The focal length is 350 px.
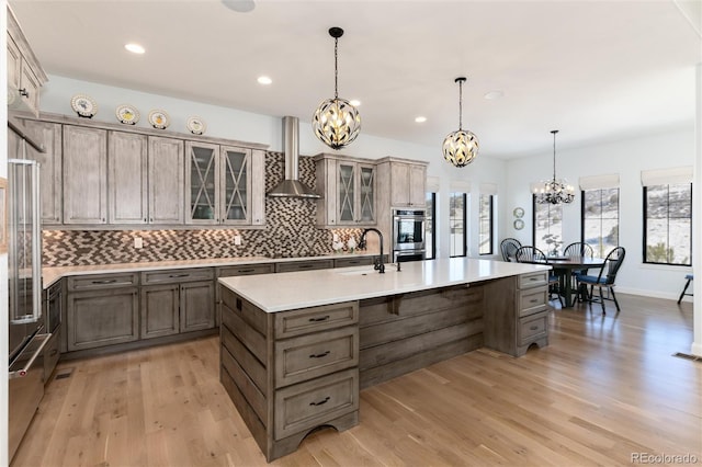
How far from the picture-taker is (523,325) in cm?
345

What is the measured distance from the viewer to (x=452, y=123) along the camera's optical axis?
17.9ft

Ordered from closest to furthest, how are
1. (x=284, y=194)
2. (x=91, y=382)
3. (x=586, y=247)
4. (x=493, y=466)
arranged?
(x=493, y=466) → (x=91, y=382) → (x=284, y=194) → (x=586, y=247)

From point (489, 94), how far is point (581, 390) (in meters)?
3.28

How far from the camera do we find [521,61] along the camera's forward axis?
3.36 m

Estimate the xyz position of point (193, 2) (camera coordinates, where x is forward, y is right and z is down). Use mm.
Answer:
(2459, -1120, -1644)

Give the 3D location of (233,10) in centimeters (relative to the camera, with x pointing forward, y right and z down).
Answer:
(255, -87, -165)

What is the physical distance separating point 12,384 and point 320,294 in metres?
1.65

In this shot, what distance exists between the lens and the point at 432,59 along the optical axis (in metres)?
3.31

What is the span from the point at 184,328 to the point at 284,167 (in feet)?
8.35

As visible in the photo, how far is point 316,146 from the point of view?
217 inches

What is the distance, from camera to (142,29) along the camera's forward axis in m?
2.79

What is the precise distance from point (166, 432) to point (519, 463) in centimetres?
214

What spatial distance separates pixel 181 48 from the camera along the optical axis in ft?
10.2

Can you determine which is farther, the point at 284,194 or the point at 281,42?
the point at 284,194

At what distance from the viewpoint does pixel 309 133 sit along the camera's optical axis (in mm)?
5430

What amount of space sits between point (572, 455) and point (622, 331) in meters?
3.09

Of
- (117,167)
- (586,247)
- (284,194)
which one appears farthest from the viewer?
(586,247)

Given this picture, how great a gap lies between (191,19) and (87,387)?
306cm

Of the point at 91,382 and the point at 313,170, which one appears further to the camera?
the point at 313,170

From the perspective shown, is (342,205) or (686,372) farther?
(342,205)

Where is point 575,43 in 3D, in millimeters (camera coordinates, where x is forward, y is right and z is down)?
(3008, 1953, -1657)

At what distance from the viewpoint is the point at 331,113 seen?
2.54 m
